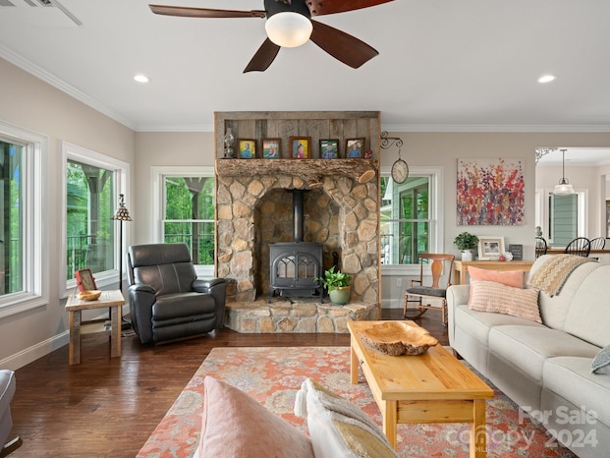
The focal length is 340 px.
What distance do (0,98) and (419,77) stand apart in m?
3.67

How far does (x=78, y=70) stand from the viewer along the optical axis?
3187 millimetres

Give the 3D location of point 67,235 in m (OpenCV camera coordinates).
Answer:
(-2.64, 0.07, 3.82)

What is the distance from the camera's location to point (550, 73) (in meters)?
3.22

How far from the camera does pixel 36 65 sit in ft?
10.1

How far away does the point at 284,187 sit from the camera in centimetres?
442

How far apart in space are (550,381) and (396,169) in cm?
321

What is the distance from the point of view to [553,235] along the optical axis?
26.9ft

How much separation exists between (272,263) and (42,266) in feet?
7.84

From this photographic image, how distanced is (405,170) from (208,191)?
2.83m

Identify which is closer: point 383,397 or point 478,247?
point 383,397

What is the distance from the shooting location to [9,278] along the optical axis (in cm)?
310

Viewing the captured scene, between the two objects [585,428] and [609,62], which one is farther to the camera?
[609,62]

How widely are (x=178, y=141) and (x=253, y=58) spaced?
309 centimetres

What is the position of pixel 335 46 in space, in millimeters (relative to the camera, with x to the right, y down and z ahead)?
(191, -1139, 2141)

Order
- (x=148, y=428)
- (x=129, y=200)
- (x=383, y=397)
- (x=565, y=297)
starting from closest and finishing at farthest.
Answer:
(x=383, y=397)
(x=148, y=428)
(x=565, y=297)
(x=129, y=200)

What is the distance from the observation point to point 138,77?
3338 mm

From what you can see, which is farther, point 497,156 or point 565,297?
point 497,156

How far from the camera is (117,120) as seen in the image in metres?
4.49

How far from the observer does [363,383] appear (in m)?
2.65

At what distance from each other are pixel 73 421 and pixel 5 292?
5.29ft

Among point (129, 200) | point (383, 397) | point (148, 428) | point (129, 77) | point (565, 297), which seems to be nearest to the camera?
point (383, 397)

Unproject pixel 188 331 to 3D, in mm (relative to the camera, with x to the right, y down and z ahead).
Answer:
(-1232, 1082, 3625)
